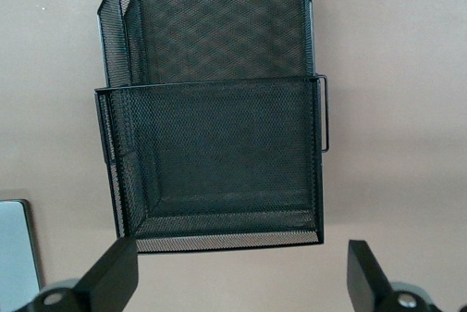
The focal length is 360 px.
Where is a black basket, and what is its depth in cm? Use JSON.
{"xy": [208, 103], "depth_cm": 54.1}
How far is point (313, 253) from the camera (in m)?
0.59
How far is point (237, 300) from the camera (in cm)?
60.4
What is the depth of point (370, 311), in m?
0.12
